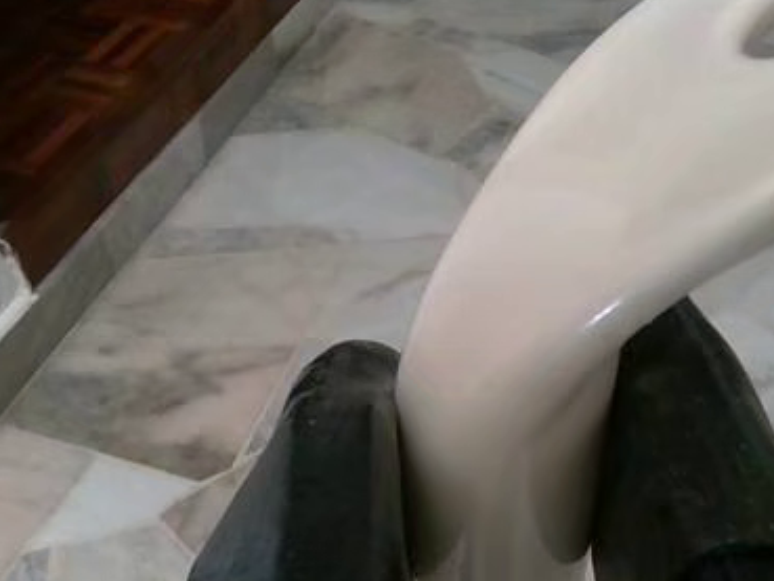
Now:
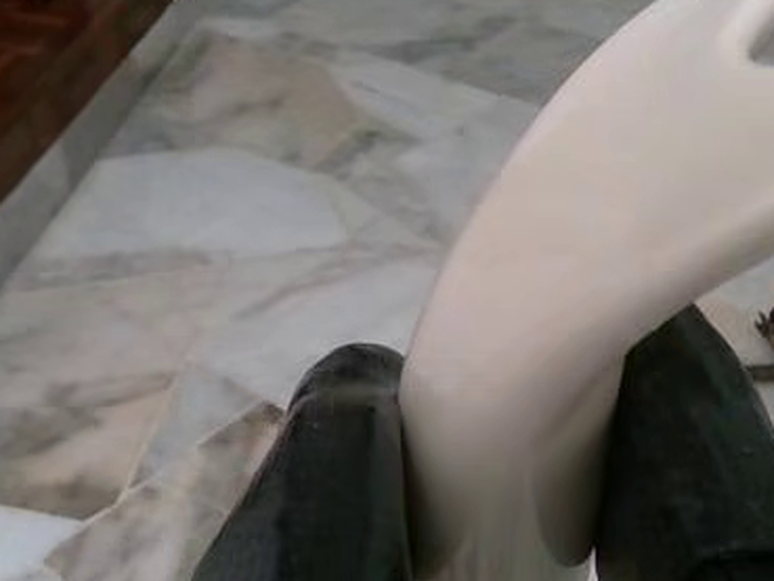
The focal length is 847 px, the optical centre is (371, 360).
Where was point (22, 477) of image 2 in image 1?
[144, 435]
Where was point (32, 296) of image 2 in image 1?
[163, 264]
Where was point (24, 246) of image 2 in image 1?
[158, 215]
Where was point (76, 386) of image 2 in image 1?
[200, 353]
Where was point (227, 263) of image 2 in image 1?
[351, 243]
